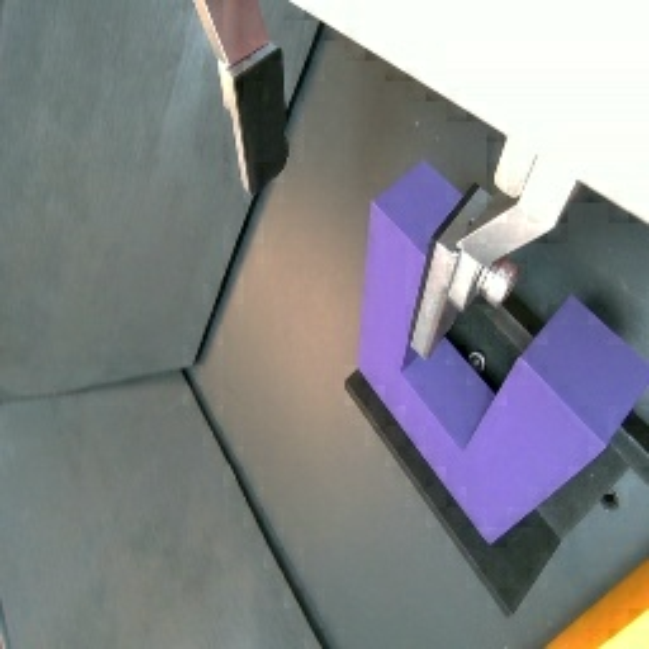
> How far are pixel (193,133) and pixel (594,239) from each other (millimeters)?
269 millimetres
> I'd like to know which is nearer the camera: pixel (406,579) or pixel (16,173).
pixel (406,579)
> Looking at this photo, is pixel (191,46) or pixel (594,239) farther from where the picture was taken?
pixel (191,46)
> Would you say pixel (44,44) lies more than 190 millimetres from where the camera is? Reply YES or NO.
YES
> How far apart are pixel (518,305) and pixel (191,46) in real space, point to point (millimeters)?
254 millimetres
> Which is nearer to the camera, would you say: pixel (518,305) or pixel (193,133)?
pixel (518,305)
